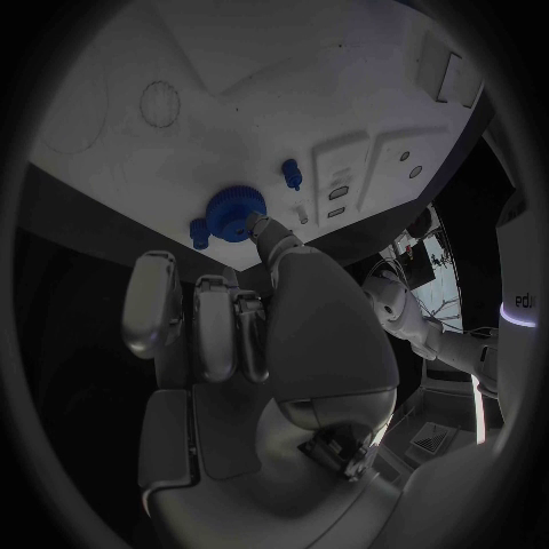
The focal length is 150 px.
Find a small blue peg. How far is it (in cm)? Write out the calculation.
Pixel: (292, 174)
Edges: (287, 160), (298, 190)
Size in pixels = sqrt((298 - 287)^2 + (190 - 160)^2) = 32 px
Real size ≈ 2.2 cm
Distance from the camera = focal length * real size / size in pixels = 150 * 2.2 / 32 = 10.3 cm
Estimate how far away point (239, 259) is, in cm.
24.7
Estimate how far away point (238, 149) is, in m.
0.09
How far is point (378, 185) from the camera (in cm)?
15.0
